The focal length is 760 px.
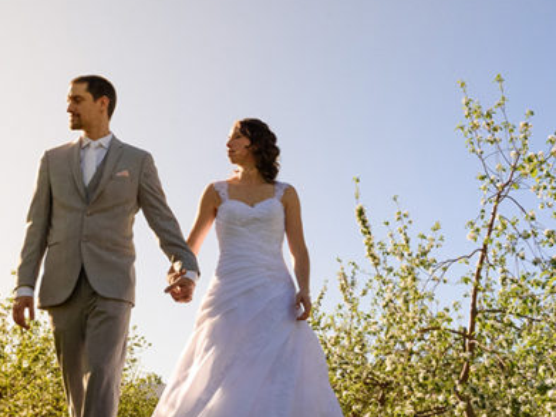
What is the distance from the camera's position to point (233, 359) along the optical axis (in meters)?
6.64

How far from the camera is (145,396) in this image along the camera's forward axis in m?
36.0

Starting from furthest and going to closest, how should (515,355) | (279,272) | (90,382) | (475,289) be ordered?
(475,289)
(515,355)
(279,272)
(90,382)

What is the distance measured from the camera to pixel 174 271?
657 centimetres

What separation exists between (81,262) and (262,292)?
172 cm

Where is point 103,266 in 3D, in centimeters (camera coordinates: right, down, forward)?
(-144, 48, 616)

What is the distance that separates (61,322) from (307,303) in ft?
7.11

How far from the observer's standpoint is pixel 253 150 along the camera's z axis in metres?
7.50

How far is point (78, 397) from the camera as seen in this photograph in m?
6.22

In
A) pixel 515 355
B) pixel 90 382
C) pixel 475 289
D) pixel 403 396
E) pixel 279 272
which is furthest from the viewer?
pixel 403 396

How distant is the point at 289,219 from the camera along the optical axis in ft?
24.2

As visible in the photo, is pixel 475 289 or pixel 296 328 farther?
pixel 475 289

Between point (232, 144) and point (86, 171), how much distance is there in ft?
5.52

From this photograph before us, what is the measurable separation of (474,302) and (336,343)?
8.55 meters

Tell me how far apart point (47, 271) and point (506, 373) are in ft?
42.0

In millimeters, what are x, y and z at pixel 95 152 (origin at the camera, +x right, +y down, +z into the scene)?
(-1584, -479, 6504)

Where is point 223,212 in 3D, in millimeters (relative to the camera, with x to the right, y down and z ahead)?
(-534, 40, 7316)

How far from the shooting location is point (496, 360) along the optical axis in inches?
663

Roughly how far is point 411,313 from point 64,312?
50.8 feet

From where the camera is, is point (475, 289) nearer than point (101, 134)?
No

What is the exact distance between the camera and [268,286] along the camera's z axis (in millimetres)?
7069

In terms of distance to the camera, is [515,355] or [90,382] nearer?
[90,382]

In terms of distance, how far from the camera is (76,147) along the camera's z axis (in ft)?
21.4
